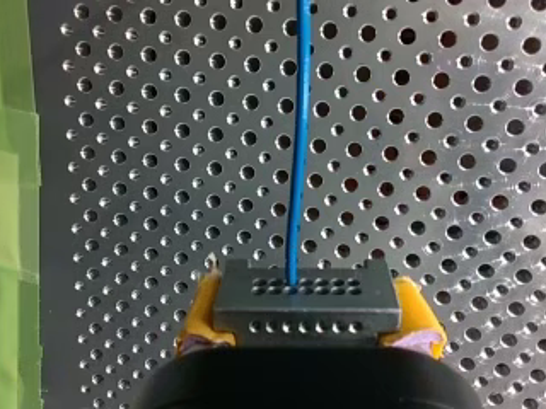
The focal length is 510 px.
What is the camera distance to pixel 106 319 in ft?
1.152

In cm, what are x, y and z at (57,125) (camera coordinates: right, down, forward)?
(-13.0, -4.8, 32.0)

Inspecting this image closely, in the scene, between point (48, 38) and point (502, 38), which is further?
point (48, 38)

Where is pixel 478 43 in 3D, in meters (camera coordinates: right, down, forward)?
(0.102, -0.080, 0.254)

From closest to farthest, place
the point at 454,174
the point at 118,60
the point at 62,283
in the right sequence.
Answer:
the point at 454,174 < the point at 118,60 < the point at 62,283

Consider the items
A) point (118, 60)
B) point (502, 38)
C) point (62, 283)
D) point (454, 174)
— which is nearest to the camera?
point (502, 38)

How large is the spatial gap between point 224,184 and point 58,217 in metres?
0.114

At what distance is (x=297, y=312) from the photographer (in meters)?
0.107

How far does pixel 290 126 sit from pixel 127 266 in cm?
14.1

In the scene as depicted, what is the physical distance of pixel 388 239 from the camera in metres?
0.291

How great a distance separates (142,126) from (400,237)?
0.163m

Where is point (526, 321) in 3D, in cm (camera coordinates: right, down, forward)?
(14.4, 6.7, 28.5)

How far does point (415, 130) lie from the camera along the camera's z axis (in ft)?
0.892

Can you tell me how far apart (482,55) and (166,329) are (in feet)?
0.825

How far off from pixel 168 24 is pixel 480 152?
0.182 metres

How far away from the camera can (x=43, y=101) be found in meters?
0.317

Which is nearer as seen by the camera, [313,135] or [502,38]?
[502,38]

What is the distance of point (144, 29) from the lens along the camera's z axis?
0.292 m

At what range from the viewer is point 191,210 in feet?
1.031

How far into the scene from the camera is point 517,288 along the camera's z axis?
281 mm

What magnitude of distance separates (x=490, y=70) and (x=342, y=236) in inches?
4.62

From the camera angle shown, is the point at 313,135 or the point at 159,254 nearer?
the point at 313,135

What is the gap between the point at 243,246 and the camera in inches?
12.32
